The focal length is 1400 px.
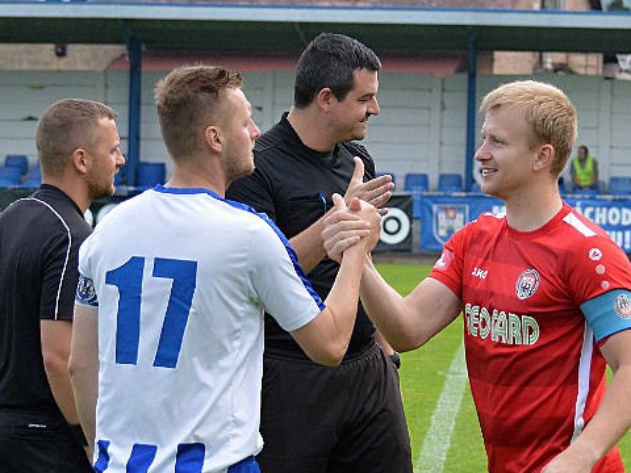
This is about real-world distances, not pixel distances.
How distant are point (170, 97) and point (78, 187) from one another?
124cm

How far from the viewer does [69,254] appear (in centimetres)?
472

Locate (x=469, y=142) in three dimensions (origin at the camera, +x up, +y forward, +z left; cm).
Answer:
(202, 2985, -331)

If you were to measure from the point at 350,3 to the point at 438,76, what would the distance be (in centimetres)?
832

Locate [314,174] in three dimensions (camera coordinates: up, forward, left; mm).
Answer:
(237, 5317, 2)

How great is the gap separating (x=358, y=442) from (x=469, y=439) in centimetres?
462

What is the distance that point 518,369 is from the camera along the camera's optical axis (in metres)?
4.22

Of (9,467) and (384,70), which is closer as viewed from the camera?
(9,467)

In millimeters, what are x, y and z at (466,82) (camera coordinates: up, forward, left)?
(3563, 32120, -3471)

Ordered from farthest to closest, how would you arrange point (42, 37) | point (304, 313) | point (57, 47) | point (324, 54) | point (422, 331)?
point (57, 47)
point (42, 37)
point (324, 54)
point (422, 331)
point (304, 313)

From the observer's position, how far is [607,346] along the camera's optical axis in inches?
159

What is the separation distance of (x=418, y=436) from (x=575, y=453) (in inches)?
236

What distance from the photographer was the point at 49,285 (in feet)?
15.4

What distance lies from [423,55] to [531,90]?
3118 centimetres

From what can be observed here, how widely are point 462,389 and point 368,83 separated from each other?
689 centimetres

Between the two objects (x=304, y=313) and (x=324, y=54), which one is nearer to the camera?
(x=304, y=313)

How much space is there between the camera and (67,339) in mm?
4628

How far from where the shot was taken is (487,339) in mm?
4279

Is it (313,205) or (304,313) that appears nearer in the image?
(304,313)

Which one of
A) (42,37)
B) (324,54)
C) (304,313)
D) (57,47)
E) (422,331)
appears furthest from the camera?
(57,47)

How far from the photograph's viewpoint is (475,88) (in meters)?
30.8

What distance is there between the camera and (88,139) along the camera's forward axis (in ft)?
16.1

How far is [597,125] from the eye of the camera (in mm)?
31669
